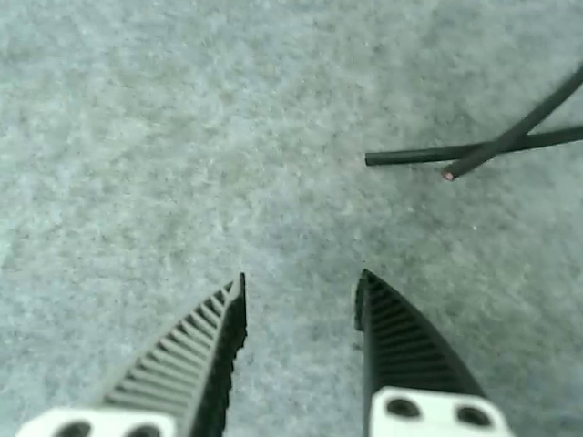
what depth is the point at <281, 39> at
19cm
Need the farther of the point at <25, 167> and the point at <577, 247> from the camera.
the point at <25, 167>
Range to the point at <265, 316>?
17cm
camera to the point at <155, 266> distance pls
18cm
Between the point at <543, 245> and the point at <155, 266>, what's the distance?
16cm
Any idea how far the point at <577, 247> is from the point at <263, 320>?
12cm
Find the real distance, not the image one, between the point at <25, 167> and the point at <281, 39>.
14cm
